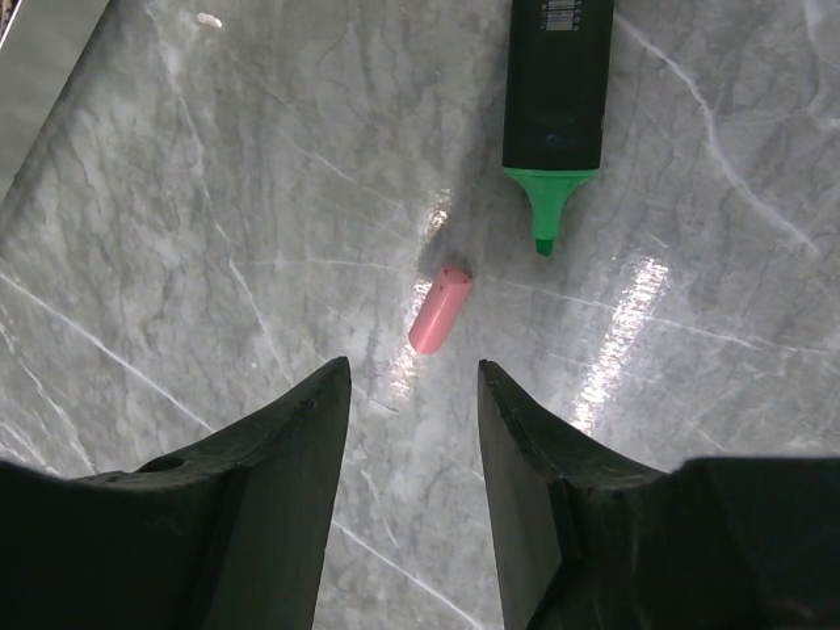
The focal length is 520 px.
Question: Sliding a ruler held flat across the picture from its top edge downward, which of the green cap near x=549, y=189 or the pink cap near x=444, y=301 does the ruler reach first?
Answer: the green cap

Question: If someone viewed this photo upside down, would the pink cap near x=444, y=301 look lower than the green cap near x=549, y=189 to them?
Answer: no

